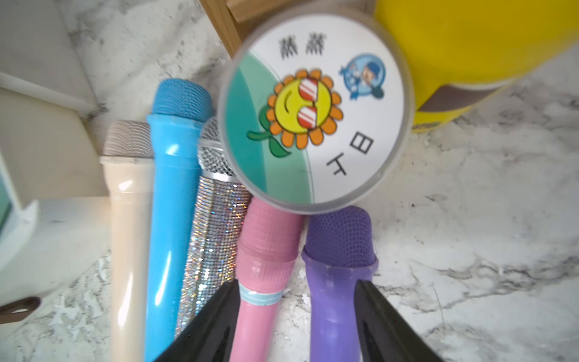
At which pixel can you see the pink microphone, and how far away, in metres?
[269,238], 0.131 metres

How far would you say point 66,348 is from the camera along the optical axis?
221 mm

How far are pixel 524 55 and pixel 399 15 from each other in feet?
0.133

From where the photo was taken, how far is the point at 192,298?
0.146 m

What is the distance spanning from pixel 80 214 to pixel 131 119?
0.105 metres

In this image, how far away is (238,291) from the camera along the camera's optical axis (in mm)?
104

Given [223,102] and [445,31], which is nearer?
[445,31]

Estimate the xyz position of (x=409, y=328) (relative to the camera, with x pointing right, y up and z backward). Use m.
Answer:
(0.039, -0.045, -0.066)

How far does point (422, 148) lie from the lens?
153 millimetres

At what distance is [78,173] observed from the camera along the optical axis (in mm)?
190

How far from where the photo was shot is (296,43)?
8.8 cm

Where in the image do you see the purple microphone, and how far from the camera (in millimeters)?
[339, 238], 122 millimeters

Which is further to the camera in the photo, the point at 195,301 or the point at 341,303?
the point at 195,301

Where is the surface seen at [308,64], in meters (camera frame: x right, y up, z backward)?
(0.007, 0.046, -0.087)

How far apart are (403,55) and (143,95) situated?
244mm

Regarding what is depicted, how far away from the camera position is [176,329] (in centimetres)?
15.0

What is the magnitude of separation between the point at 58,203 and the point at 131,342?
114 millimetres

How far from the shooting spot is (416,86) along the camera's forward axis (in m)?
0.090

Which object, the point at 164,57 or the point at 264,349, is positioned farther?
the point at 164,57
